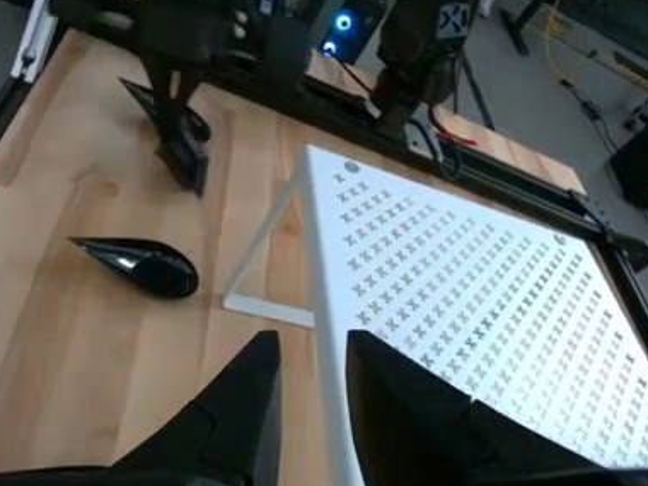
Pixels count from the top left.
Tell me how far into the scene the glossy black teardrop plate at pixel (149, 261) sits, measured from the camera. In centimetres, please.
39.8 cm
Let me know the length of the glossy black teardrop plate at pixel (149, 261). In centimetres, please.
7.9 cm
